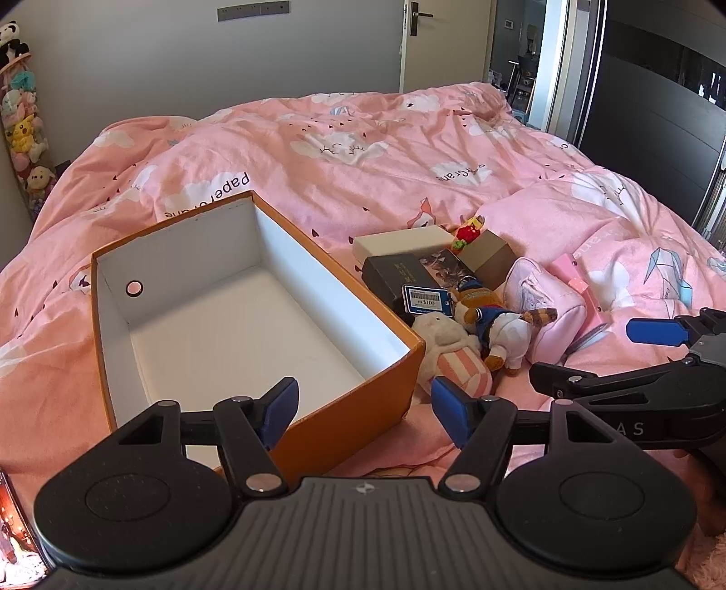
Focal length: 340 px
In the actual world, the surface at [369, 55] is how far from the surface at [201, 174]? Answer in mm. Number only. -> 1872
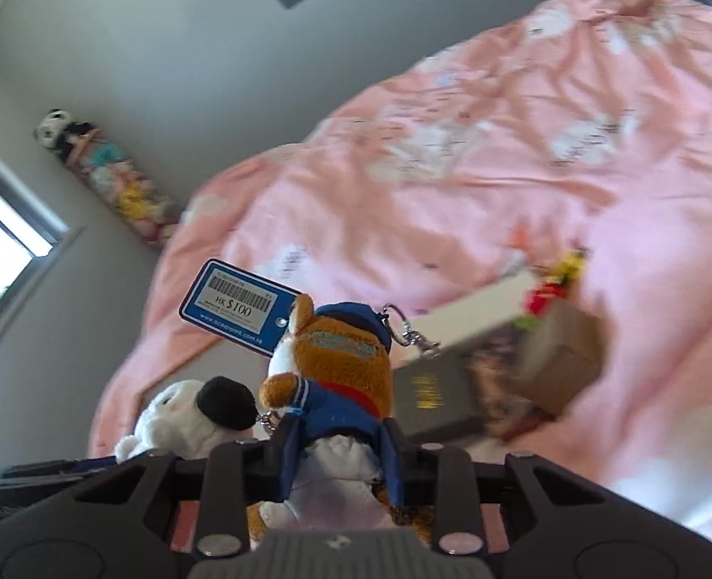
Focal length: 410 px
In the actual world, the surface at [164, 344] is how far from the surface at [183, 291]? Answer in mm. Number only. -> 251
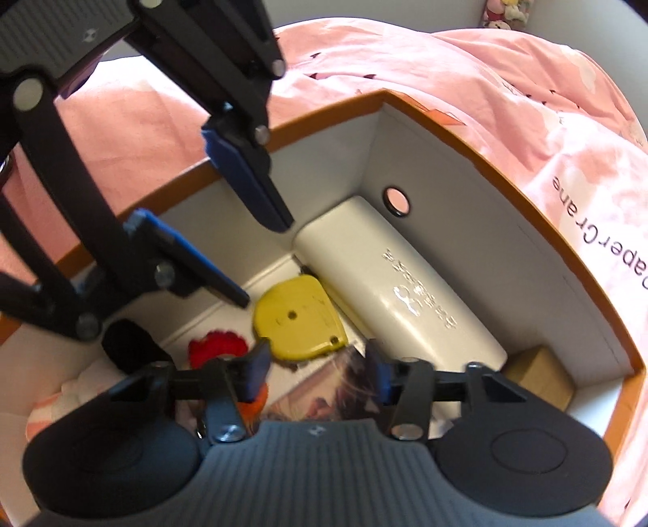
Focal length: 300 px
In the actual world, the surface at [464, 86] is how far from the surface at [564, 300]? Answer in mm. Number only. -> 266
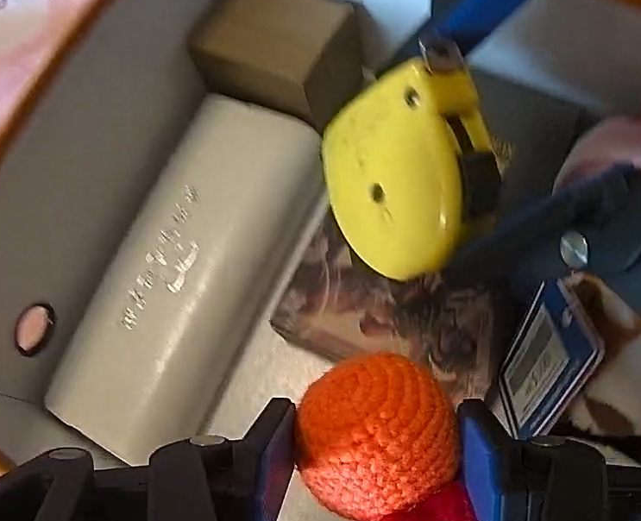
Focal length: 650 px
In the actual world, the surface at [393, 368] is how far from the surface at [513, 497]? Answer in mm. Number only. -> 46
